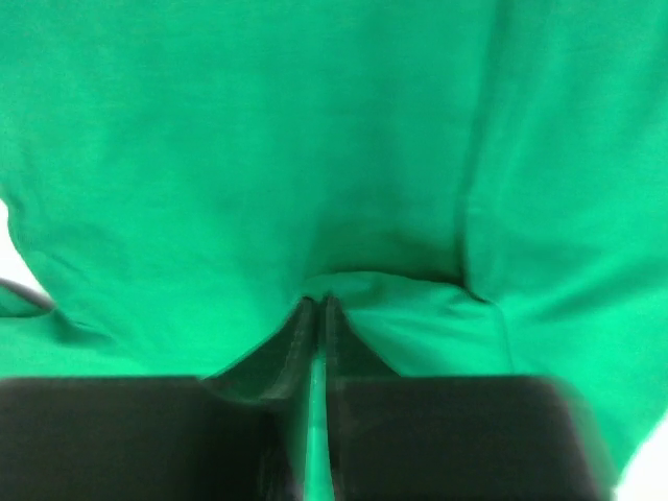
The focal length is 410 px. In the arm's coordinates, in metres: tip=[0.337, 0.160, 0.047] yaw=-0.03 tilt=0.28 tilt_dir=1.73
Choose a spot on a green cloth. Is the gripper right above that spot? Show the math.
Green cloth: at (444, 164)
Spot straight below the gripper: (326, 256)
Offset right in the image ~ 0.044 m
Offset up in the image ~ 0.042 m
Image right, in the arm's axes = (cos(yaw), sin(yaw)) = (cos(-0.03), sin(-0.03)) = (1.000, -0.030)
Image up, in the arm's axes = (-sin(yaw), cos(yaw)) = (0.030, 1.000)
Move = offset right * image right + offset up * image up = 0.044 * (1.000, -0.030) + 0.042 * (0.030, 1.000) = (0.045, 0.041) m
Goal = tip + move = (0.337, 0.160) + (0.045, 0.041) = (0.382, 0.201) m
Length of the move = sqrt(0.045**2 + 0.041**2) = 0.061 m
Lined up (within 0.02 m)? 0.061 >= 0.02, so no
